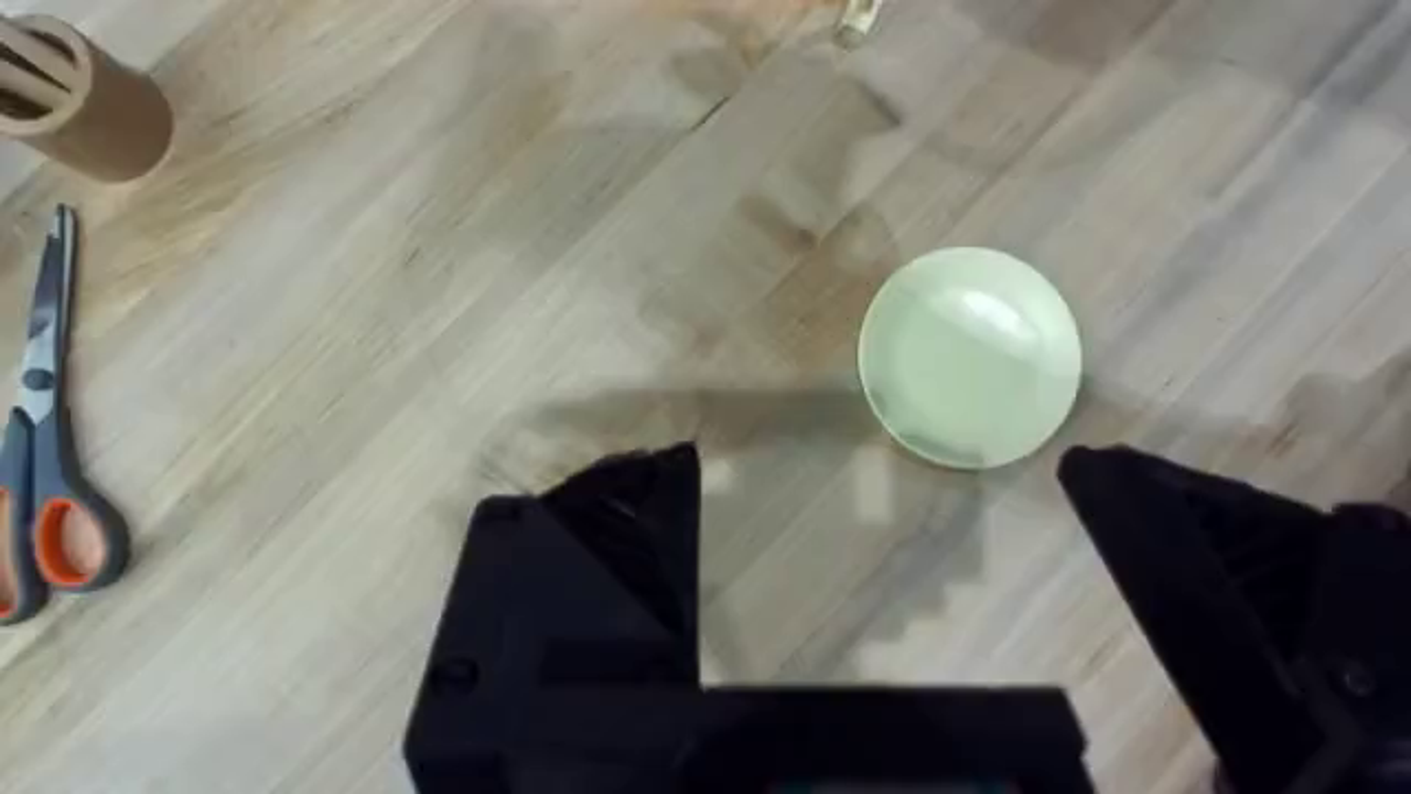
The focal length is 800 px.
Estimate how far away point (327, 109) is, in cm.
42.7
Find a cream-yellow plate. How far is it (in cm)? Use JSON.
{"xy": [973, 345], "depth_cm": 41.6}
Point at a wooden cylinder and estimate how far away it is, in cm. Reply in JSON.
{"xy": [104, 133], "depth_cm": 38.8}
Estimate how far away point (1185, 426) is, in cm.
41.8
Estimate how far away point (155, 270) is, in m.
0.417
